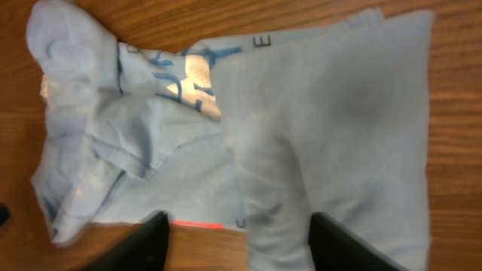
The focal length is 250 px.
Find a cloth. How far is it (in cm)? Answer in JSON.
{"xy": [139, 159], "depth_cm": 21.2}
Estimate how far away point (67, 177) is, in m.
0.287
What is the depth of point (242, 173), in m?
0.204
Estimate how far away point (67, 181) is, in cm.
28.8
